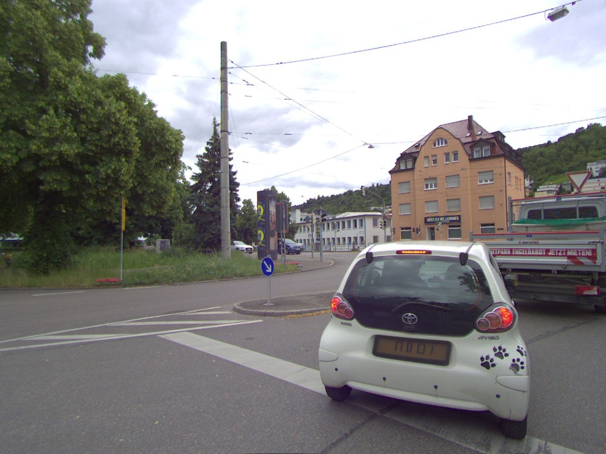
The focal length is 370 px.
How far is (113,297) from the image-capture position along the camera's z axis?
1015cm

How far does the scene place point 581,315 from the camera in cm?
679

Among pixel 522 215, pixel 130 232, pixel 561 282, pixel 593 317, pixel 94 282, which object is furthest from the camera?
pixel 130 232

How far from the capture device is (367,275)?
3.86m

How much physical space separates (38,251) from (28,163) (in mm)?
3915

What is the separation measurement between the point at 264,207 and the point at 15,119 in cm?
1520

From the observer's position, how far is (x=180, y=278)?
15577 millimetres

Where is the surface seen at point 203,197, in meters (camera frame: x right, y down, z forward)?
(-8.30, -2.36, 30.50)

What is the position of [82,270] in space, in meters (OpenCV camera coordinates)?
(-9.24, 1.77, 15.15)

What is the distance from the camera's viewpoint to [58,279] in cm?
1444

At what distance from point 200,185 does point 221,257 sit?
644 inches

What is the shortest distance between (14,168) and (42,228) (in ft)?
9.84

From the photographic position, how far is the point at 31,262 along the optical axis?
15.7 metres

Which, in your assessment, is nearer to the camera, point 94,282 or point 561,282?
point 561,282

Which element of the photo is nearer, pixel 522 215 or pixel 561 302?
pixel 561 302

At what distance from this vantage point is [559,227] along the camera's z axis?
8.47 m

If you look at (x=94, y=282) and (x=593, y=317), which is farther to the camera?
(x=94, y=282)

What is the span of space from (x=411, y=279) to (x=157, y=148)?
1705cm

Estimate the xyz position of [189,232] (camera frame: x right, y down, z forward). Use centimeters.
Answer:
(-961, 43, 3110)

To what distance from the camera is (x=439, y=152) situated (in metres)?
53.6

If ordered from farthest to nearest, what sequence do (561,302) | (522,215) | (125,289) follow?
1. (125,289)
2. (522,215)
3. (561,302)

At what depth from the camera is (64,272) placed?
1496 centimetres

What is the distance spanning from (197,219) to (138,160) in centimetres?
1384
